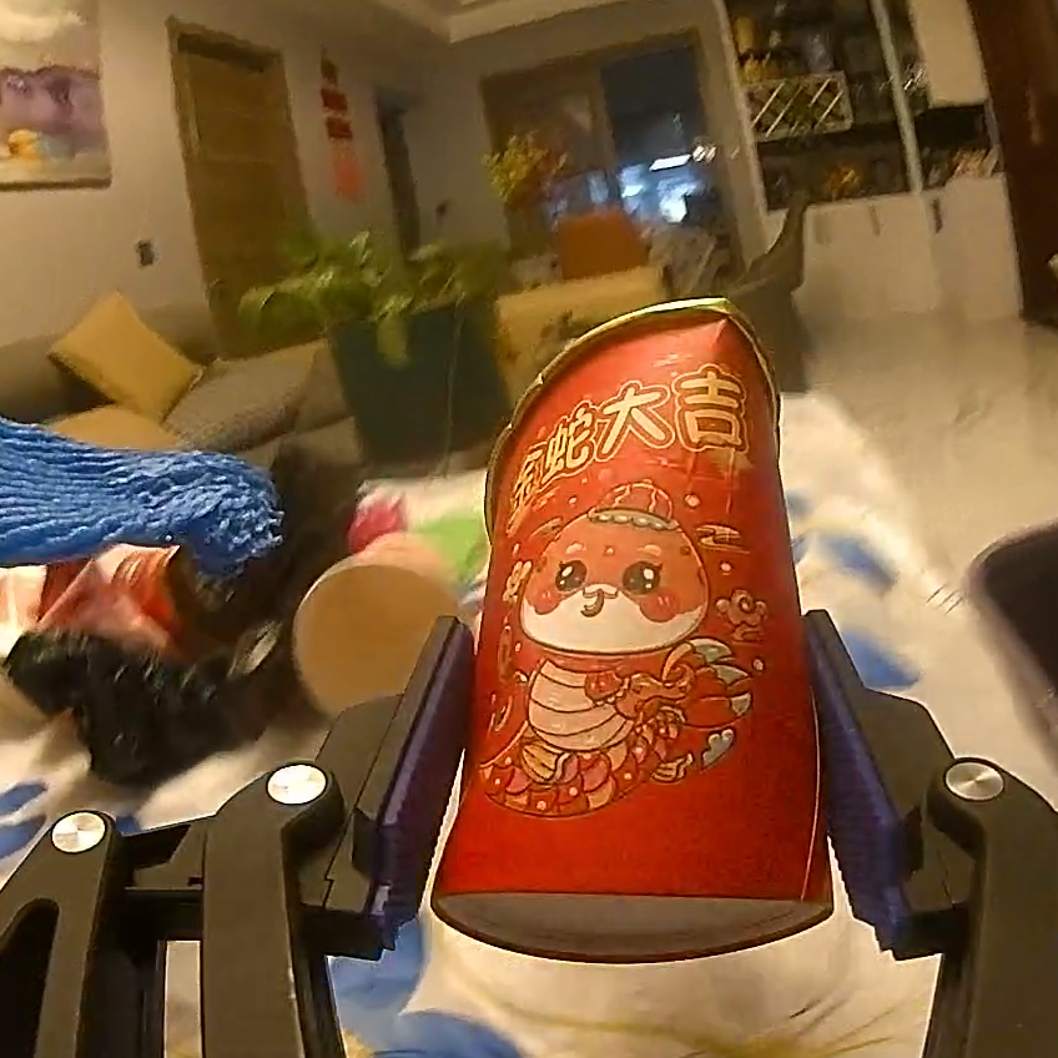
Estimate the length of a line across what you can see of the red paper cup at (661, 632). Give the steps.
Actual size ≈ 4.7 cm
Opposite edges: (478, 649), (799, 620)
Size in the image = √((799 − 478)² + (649 − 620)²) = 322 px
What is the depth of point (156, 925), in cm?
6.1
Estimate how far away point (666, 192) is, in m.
4.934
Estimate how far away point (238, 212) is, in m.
3.016
